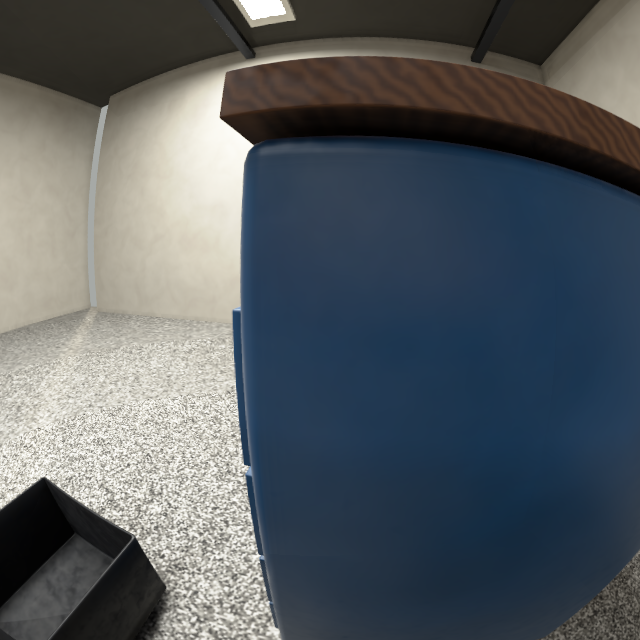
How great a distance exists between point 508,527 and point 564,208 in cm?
27.1

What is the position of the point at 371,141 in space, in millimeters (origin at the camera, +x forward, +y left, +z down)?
(155, -31, -106)

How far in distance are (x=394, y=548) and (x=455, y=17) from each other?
3.902 m

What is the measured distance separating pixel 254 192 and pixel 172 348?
103.67 inches

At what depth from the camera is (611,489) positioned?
0.167m

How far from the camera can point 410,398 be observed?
18.3 centimetres

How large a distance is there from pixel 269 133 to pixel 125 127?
4.842m

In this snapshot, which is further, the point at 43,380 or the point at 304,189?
the point at 43,380

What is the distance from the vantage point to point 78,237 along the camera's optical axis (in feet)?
11.850

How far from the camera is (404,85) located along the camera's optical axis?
0.434 feet

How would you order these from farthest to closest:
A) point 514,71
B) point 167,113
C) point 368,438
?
1. point 167,113
2. point 514,71
3. point 368,438

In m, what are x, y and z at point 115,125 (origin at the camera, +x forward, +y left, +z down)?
(3.111, 3.086, -2.935)

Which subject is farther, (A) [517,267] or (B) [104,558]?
(B) [104,558]

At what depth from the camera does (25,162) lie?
89.25 inches

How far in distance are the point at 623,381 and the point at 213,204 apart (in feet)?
11.815

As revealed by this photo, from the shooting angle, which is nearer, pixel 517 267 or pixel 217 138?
pixel 517 267

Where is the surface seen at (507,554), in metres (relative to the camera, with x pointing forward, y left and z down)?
(0.201, -0.196, 0.245)

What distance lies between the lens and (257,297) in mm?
186

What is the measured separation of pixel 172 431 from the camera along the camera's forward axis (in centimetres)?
127.7

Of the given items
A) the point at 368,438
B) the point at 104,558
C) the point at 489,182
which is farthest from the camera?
the point at 104,558

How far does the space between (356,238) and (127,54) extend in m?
4.579

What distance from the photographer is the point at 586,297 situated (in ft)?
0.479

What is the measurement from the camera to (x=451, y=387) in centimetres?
17.6
